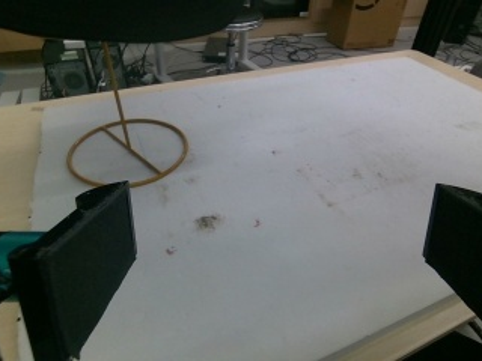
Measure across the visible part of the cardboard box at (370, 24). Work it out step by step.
True size ≈ 57.6 cm
Opposite edges: (327, 24), (399, 24)
Apparent size = 399 - 327 = 72 px
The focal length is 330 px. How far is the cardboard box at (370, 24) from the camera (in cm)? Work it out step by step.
Depth = focal length * true size / apparent size = 330 * 57.6 / 72 = 264.0 cm
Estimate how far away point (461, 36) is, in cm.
292.2
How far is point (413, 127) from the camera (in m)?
0.536
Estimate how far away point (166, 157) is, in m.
0.450
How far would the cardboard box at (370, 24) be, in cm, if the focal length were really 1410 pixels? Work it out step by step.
Depth = focal length * true size / apparent size = 1410 * 57.6 / 72 = 1128.0 cm
